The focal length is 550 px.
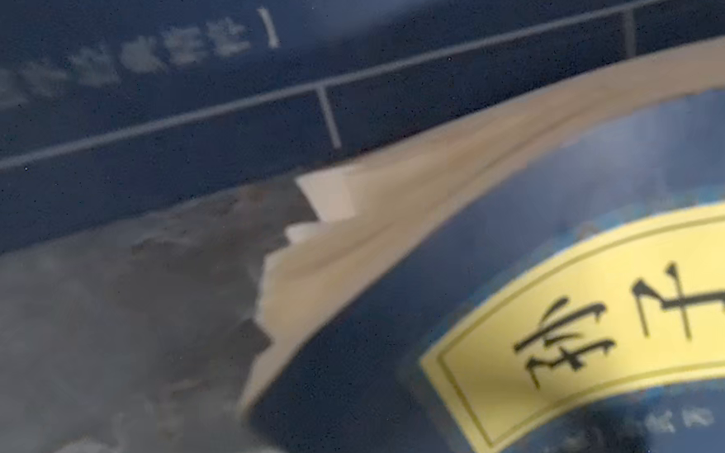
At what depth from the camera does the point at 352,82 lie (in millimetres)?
86

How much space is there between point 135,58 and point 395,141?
0.120 ft

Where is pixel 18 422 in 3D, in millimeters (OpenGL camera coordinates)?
(-53, -29, -110)

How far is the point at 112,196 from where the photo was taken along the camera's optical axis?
0.310 feet

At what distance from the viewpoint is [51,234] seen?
3.80 inches

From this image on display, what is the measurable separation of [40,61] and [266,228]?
0.037 m

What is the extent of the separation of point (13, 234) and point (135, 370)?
0.028 metres

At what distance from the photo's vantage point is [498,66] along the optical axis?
86 mm

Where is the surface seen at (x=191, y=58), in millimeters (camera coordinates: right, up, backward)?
(-22, 22, -84)

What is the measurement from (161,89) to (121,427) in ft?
0.189

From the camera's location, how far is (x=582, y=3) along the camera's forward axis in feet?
0.271

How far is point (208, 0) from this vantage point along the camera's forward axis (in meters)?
0.080

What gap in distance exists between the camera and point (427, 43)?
0.276 feet

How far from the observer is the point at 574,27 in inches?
3.31

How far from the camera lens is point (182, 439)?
115mm

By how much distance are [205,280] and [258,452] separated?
0.116 ft

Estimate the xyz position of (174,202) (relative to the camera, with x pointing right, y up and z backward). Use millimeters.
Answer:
(-27, 4, -97)

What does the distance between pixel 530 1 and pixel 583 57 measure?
1.3 cm
